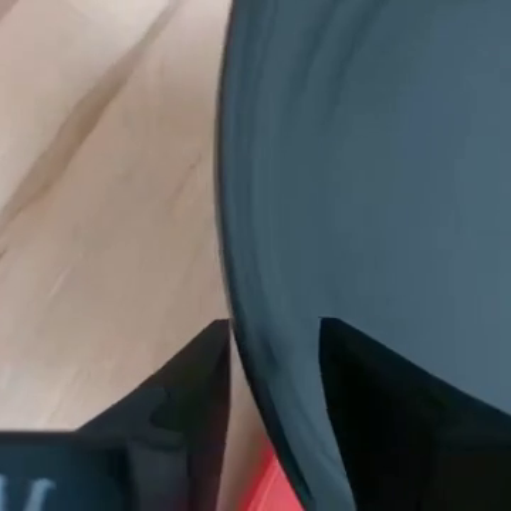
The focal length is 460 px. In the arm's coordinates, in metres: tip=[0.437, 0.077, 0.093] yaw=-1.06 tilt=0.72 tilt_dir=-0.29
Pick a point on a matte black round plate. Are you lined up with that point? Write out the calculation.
Matte black round plate: at (449, 190)
Going straight down, the gripper lands at: (273, 334)
Error right in the image ≈ 0.045 m
Error up in the image ≈ 0.038 m
Image right, in the arm's axes = (cos(yaw), sin(yaw)) = (cos(-1.06), sin(-1.06)) = (0.489, -0.872)
Image up, in the arm's axes = (-sin(yaw), cos(yaw)) = (0.872, 0.489)
Move = error right × image right + error up × image up = 0.045 × (0.489, -0.872) + 0.038 × (0.872, 0.489) = (0.055, -0.021) m
New position = tip + move = (0.437, 0.077) + (0.055, -0.021) = (0.492, 0.056) m
Length of the move = √(0.055² + (-0.021)²) = 0.059 m
Lined up (within 0.02 m)? 0.059 ≥ 0.02, so no
